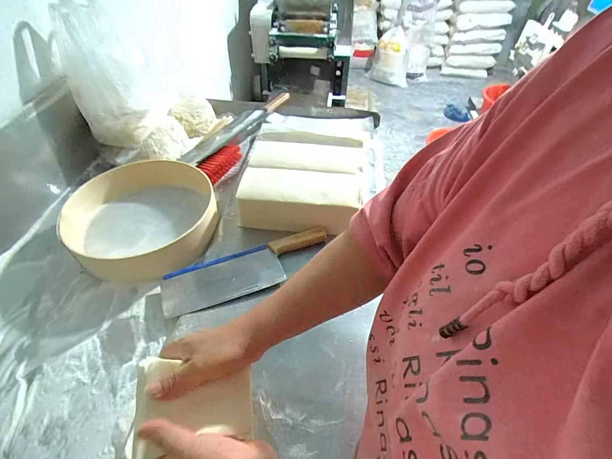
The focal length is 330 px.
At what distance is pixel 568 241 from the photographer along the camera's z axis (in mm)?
148

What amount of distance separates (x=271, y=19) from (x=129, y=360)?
1.789m

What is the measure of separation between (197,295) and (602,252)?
1.795 feet

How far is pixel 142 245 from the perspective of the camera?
679 millimetres

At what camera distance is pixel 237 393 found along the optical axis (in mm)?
345

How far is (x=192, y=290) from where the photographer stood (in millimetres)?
580

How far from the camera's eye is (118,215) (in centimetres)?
72.5

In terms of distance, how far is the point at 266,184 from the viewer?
2.140ft

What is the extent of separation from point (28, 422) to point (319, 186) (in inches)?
23.00

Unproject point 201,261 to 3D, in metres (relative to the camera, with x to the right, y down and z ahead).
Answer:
(-0.205, 0.063, 0.637)

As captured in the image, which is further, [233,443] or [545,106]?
[233,443]

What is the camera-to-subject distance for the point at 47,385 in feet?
1.605

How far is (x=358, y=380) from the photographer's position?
483mm

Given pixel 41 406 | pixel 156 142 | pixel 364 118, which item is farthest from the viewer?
pixel 364 118

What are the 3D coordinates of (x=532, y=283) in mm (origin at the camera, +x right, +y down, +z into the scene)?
(112, 27, 161)

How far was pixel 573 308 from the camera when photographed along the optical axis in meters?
0.149

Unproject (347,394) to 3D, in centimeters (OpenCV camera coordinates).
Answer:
(6.0, 23.8, 47.0)

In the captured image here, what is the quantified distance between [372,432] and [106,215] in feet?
2.241

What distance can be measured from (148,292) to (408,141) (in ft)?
6.831

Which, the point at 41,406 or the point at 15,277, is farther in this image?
the point at 15,277

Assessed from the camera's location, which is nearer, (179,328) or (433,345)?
(433,345)

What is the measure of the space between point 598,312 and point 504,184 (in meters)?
0.087

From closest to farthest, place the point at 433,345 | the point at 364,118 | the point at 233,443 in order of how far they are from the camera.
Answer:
the point at 433,345 < the point at 233,443 < the point at 364,118
